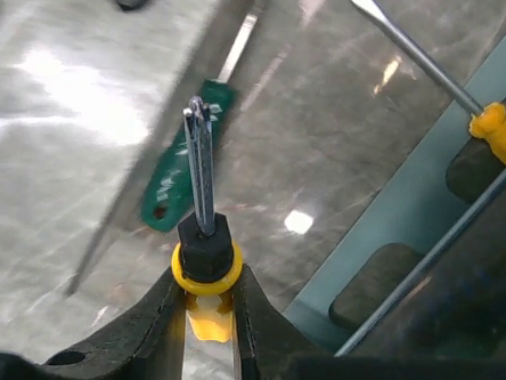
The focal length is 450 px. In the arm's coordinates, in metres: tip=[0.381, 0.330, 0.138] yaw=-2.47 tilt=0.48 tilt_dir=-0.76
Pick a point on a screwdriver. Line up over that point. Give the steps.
Screwdriver: pixel (491, 124)
Spot straight below the gripper: (209, 274)
Error right in the picture: about 0.130 m
Error up in the picture: about 0.031 m
Picture right, in the arm's axes = (cos(yaw), sin(yaw)) = (cos(-2.47), sin(-2.47)) = (-0.783, -0.622)
Picture up, in the arm's axes = (-sin(yaw), cos(yaw)) = (0.622, -0.783)
Move = error right * picture right + error up * picture up = 0.130 * (-0.783, -0.622) + 0.031 * (0.622, -0.783) = (-0.083, -0.105) m
New position = tip + move = (0.381, 0.330) + (-0.083, -0.105) = (0.298, 0.225) m
Length of the move = sqrt((-0.083)^2 + (-0.105)^2) = 0.134 m
Lined up before the move (within 0.02 m)? 0.134 >= 0.02, so no
